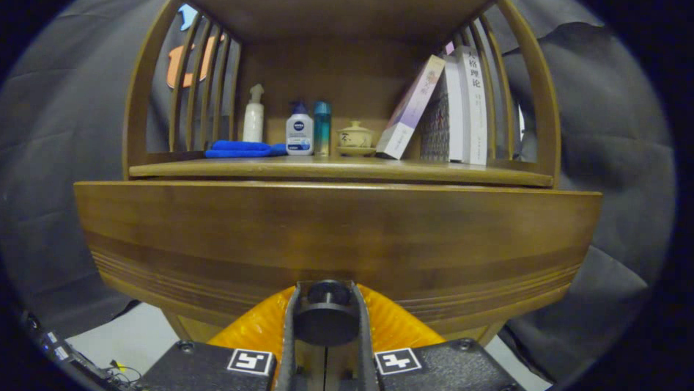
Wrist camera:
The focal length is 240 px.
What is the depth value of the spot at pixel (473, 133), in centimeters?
around 35.0cm

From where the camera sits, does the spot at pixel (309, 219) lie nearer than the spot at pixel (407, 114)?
yes

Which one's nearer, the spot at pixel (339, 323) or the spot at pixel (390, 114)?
the spot at pixel (339, 323)

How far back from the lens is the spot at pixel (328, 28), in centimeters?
around 42.3cm

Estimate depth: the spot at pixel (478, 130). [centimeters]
around 34.7cm

